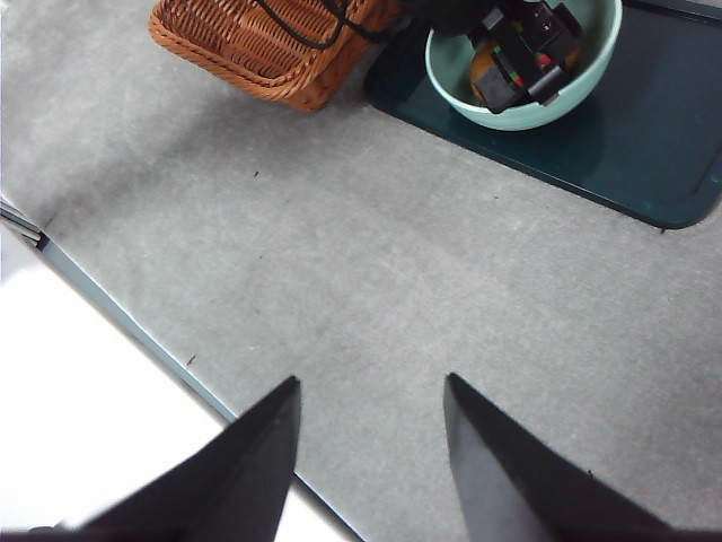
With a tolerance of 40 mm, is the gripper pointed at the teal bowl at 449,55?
no
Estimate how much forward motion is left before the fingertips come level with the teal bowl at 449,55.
about 28.2 cm
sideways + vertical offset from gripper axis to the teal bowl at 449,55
5.5 cm right, 8.2 cm up
